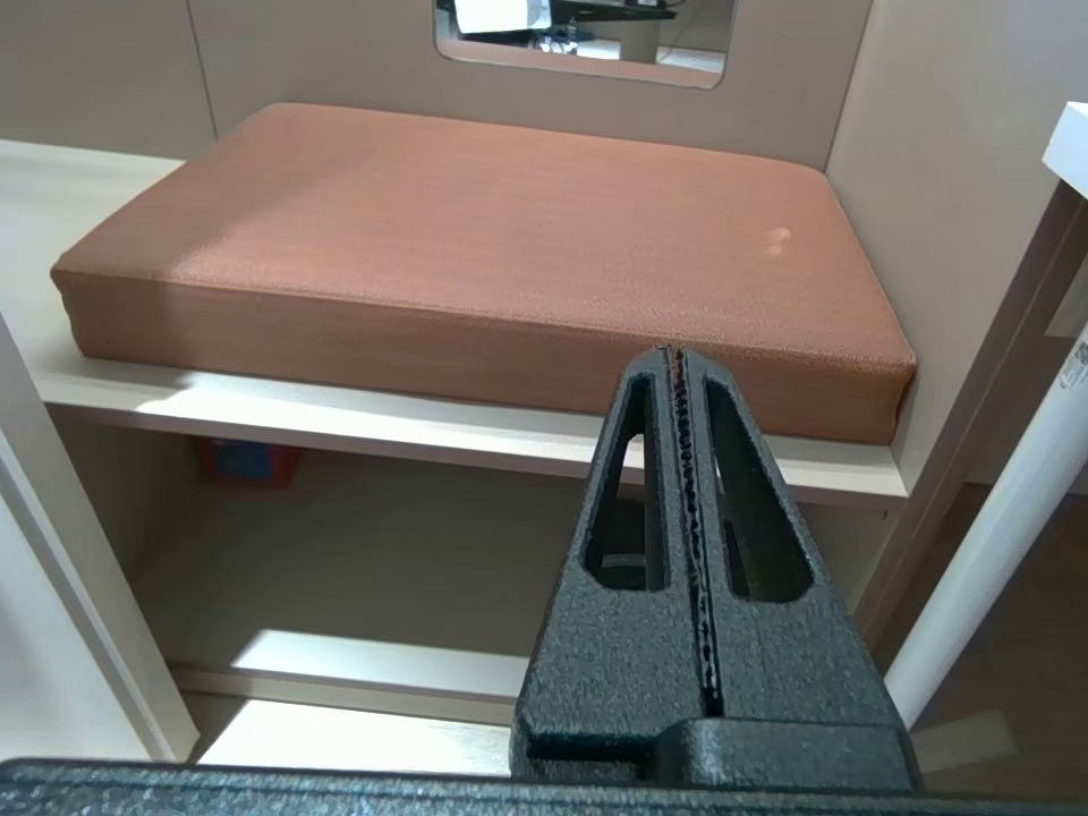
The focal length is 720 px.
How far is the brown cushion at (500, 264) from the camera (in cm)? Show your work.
Physical size ≈ 64.9 cm
Endpoints: (106, 220), (891, 308)
Size in pixels = √((891 - 106)² + (308 - 220)²) = 790 px
Depth = focal length · physical size / size in pixels = 720 · 64.9 / 790 = 59.1 cm
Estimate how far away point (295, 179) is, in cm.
67.4
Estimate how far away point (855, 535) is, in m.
0.652
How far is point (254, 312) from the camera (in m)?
0.550
